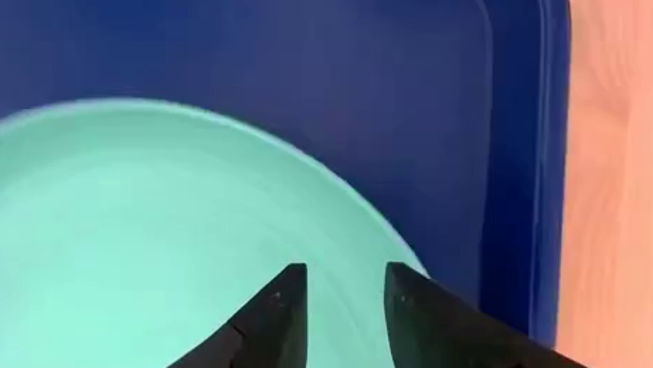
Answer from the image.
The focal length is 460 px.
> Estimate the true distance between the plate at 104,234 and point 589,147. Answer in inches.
Just about 7.4 inches.
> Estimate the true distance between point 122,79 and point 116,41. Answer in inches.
Just about 0.6 inches.
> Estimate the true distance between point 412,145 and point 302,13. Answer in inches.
Just about 2.5 inches.
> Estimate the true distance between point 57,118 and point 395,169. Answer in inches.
Just about 5.2 inches.
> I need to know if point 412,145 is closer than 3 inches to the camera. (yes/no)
No.
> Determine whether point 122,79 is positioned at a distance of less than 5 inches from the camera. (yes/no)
No.
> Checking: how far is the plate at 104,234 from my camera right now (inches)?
Roughly 7.2 inches.
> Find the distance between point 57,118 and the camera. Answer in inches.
About 6.8 inches from the camera.
